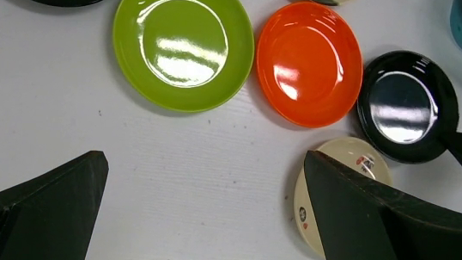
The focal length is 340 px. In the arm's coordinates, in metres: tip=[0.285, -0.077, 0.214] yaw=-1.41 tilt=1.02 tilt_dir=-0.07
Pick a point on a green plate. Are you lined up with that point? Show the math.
Green plate: at (185, 40)
Where the gripper would land if it went straight down: (142, 153)
Error right in the image ≈ 0.043 m
Error up in the image ≈ 0.119 m
Image right, in the arm's axes = (cos(yaw), sin(yaw)) = (cos(-1.41), sin(-1.41)) = (0.160, -0.987)
Image up, in the arm's axes = (-sin(yaw), cos(yaw)) = (0.987, 0.160)
Move = error right × image right + error up × image up = 0.043 × (0.160, -0.987) + 0.119 × (0.987, 0.160) = (0.124, -0.023) m
New position = tip + move = (0.285, -0.077) + (0.124, -0.023) = (0.409, -0.100) m
Distance to move = √(0.124² + (-0.023)²) = 0.126 m
Lined up (within 0.02 m)? 0.126 ≥ 0.02, so no
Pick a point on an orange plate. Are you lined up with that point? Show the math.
Orange plate: at (309, 56)
Where the gripper would land if it went straight down: (142, 153)
Error right in the image ≈ 0.201 m
Error up in the image ≈ 0.116 m
Image right, in the arm's axes = (cos(yaw), sin(yaw)) = (cos(-1.41), sin(-1.41)) = (0.160, -0.987)
Image up, in the arm's axes = (-sin(yaw), cos(yaw)) = (0.987, 0.160)
Move = error right × image right + error up × image up = 0.201 × (0.160, -0.987) + 0.116 × (0.987, 0.160) = (0.147, -0.180) m
New position = tip + move = (0.285, -0.077) + (0.147, -0.180) = (0.432, -0.257) m
Distance to move = √(0.147² + (-0.180)²) = 0.232 m
Lined up (within 0.02 m)? 0.232 ≥ 0.02, so no
